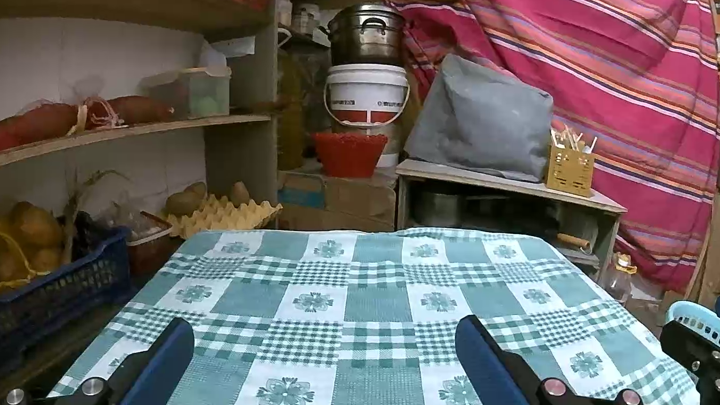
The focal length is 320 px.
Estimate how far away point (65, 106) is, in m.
0.374
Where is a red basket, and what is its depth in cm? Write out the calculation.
Location: (349, 153)
Edge pixels: (317, 155), (381, 155)
Span in the image = 381 - 317 = 64 px
Physical span ≈ 19.4 cm
Depth = focal length * physical span / span in the image = 320 * 19.4 / 64 = 97.0 cm
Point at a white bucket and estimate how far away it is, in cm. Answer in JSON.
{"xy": [367, 96], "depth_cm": 102.3}
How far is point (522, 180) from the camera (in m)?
0.845
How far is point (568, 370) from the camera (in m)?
0.238
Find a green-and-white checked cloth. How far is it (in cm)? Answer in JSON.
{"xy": [323, 316], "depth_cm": 36.5}
